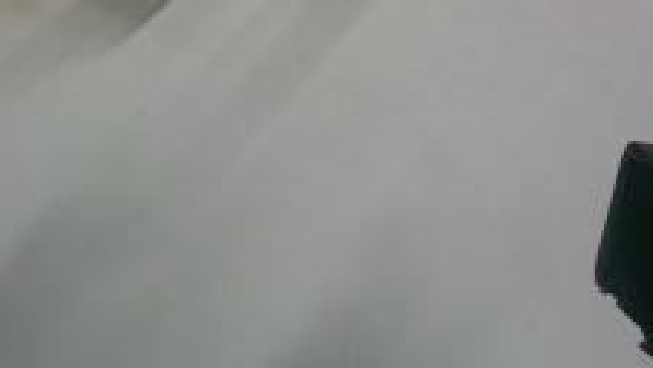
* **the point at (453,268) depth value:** 198 millimeters
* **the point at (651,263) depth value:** 87 millimeters
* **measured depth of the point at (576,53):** 251 millimeters
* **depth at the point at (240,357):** 174 millimeters
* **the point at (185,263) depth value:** 185 millimeters
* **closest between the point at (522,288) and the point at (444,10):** the point at (522,288)
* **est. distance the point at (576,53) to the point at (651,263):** 183 millimeters
